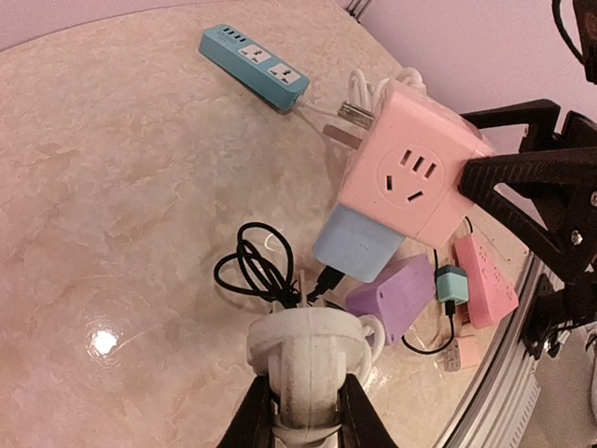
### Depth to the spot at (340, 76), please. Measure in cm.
It's 51 centimeters away.

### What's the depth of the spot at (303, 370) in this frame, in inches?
Roughly 3 inches.

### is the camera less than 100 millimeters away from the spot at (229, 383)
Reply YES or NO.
NO

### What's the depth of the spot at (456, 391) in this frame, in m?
I'd say 0.35 meters.

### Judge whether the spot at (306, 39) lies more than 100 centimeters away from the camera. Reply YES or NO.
NO

